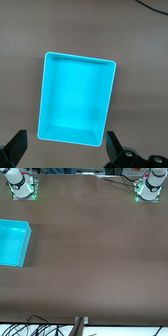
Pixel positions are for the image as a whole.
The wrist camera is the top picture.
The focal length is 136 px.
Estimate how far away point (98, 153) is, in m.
0.60
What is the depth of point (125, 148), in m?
0.60
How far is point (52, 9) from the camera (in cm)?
51.5
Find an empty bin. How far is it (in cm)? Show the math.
Position in the image: (69, 135)
Opposite edges: (41, 95), (109, 103)
Apparent size = sqrt((109 - 41)**2 + (103 - 95)**2) = 68 px
Actual size ~ 24.3 cm
Distance = focal length * actual size / apparent size = 136 * 24.3 / 68 = 48.6 cm
